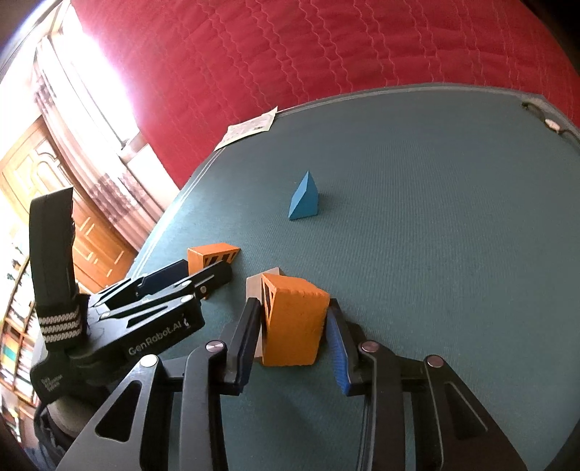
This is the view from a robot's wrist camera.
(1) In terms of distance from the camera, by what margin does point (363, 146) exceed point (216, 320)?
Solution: About 0.060 m.
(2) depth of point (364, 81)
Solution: About 0.340 m.
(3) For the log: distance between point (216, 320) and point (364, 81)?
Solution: About 0.472 m.
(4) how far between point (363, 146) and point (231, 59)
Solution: About 0.417 m.
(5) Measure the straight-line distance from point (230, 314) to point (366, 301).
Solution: About 0.099 m.
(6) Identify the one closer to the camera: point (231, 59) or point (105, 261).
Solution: Point (231, 59).
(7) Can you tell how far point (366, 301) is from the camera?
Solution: About 0.124 m.
